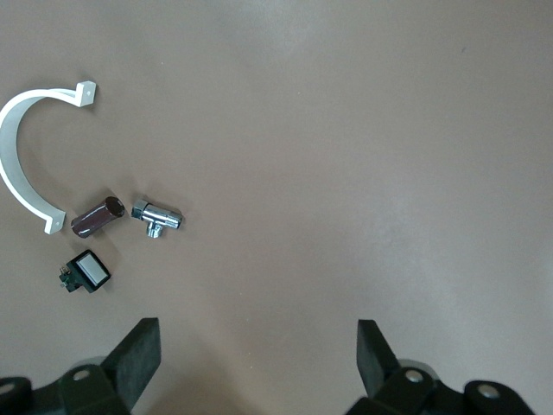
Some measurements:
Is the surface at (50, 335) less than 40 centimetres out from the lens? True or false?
False.

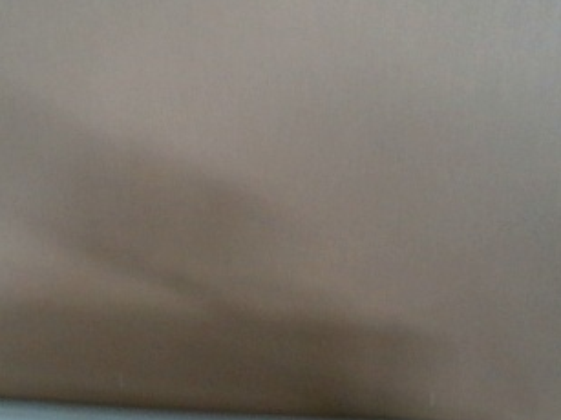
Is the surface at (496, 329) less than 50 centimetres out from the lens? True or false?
True.

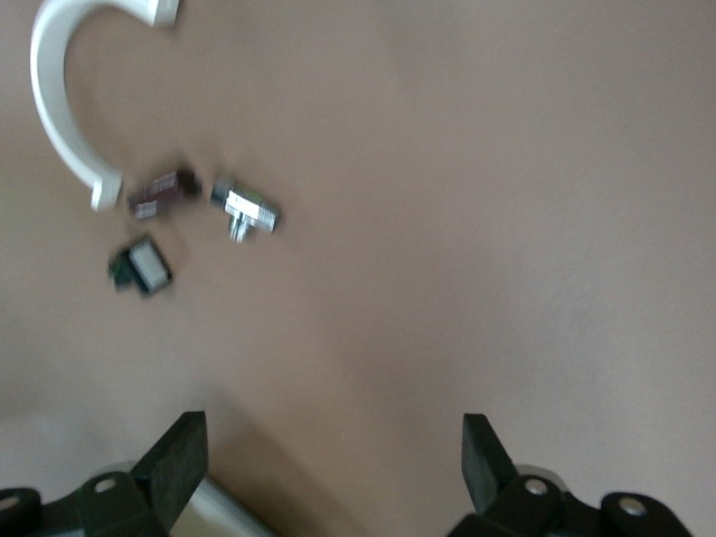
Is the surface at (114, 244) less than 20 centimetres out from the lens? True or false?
False.

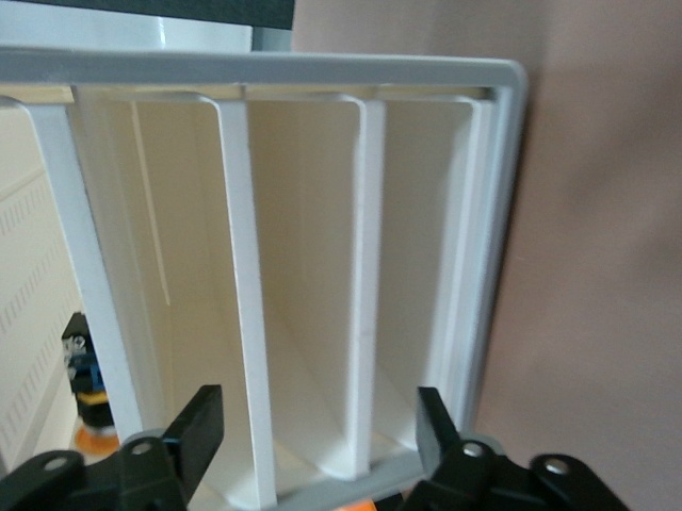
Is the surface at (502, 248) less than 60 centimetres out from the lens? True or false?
True.

